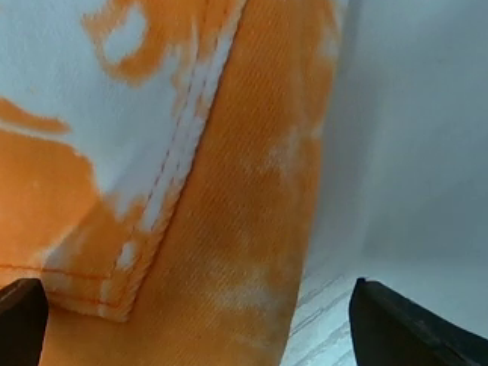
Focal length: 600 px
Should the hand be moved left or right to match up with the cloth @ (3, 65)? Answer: left
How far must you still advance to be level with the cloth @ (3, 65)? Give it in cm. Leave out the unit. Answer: 2.3
